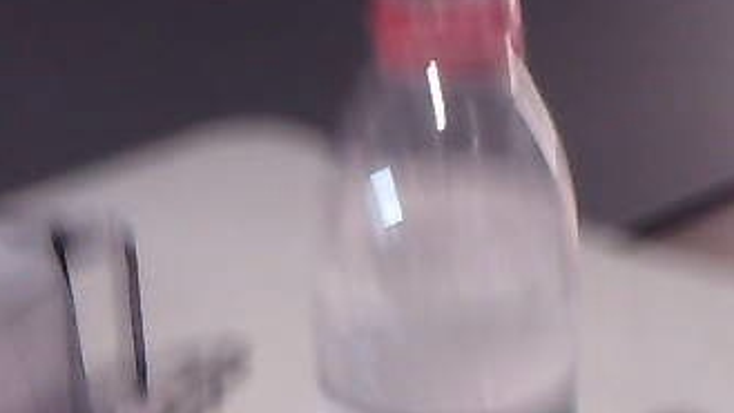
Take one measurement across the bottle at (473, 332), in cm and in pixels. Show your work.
Physical size ≈ 6.0 cm
Endpoints: (315, 332), (574, 332)
Size in pixels = 574 − 315 = 259 px
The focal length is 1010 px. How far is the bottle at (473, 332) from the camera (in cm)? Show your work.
Distance = focal length × physical size ÷ size in pixels = 1010 × 6.0 ÷ 259 = 23.4 cm
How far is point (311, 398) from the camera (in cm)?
45.2
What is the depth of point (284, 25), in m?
1.432
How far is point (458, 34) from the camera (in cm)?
21.1
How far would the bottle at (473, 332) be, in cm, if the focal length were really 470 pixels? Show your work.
Distance = focal length × physical size ÷ size in pixels = 470 × 6.0 ÷ 259 = 10.9 cm
